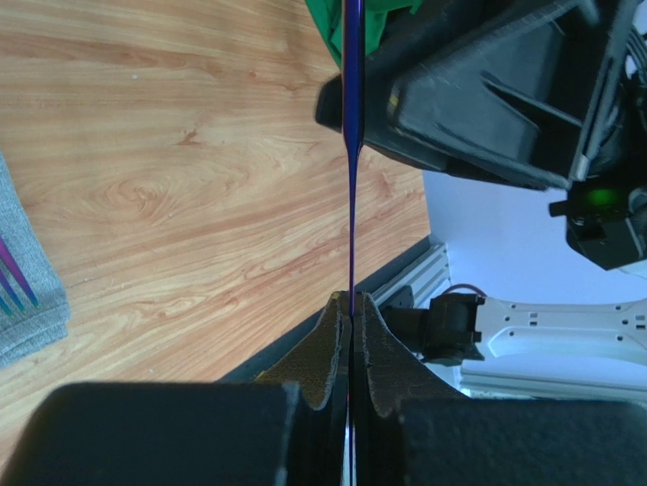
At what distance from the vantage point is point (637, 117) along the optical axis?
219mm

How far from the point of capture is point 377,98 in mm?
152

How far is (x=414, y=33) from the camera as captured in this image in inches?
6.24

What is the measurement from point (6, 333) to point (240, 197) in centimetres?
22.3

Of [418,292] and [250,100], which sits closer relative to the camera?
[250,100]

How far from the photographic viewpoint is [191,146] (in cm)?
37.3

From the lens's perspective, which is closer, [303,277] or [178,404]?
[178,404]

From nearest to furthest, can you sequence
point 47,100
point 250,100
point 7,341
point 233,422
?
point 233,422
point 7,341
point 47,100
point 250,100

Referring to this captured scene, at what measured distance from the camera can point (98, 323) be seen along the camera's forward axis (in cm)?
30.3

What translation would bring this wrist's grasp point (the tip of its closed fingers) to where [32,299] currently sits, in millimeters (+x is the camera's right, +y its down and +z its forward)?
(-162, 9, 90)

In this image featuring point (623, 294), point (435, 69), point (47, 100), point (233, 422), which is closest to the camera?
point (233, 422)

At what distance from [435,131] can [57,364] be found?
0.276 m

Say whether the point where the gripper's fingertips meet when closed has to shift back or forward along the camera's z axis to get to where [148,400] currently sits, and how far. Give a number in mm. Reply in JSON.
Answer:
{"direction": "back", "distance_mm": 115}

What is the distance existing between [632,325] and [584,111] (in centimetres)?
38.7

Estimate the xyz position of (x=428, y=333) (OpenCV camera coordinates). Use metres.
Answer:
(0.136, 0.116, 0.554)

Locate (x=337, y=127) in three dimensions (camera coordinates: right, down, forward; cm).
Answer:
(0.5, -3.7, 14.1)

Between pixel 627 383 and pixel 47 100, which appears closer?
pixel 47 100

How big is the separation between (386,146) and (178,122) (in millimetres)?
251

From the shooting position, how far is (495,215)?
2.565ft

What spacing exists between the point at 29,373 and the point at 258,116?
0.288 meters

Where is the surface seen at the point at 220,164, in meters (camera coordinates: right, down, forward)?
(-0.091, -0.070, 0.398)

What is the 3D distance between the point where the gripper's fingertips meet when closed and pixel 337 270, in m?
0.399

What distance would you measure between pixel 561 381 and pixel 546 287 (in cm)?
19.0

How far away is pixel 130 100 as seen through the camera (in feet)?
1.084

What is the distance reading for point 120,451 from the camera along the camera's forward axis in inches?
1.22

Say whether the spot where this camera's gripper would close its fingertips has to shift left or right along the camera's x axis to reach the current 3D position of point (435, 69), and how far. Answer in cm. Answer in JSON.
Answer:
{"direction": "right", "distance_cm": 2.0}

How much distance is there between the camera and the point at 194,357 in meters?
0.366
